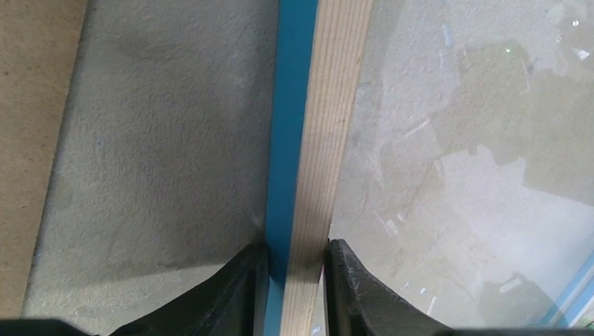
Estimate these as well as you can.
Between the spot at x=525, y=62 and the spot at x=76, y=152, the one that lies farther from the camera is the spot at x=525, y=62.
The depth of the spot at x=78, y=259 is 4.7 in.
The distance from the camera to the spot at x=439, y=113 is 5.9 in.
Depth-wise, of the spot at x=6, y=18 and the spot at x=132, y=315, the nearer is the spot at x=6, y=18.
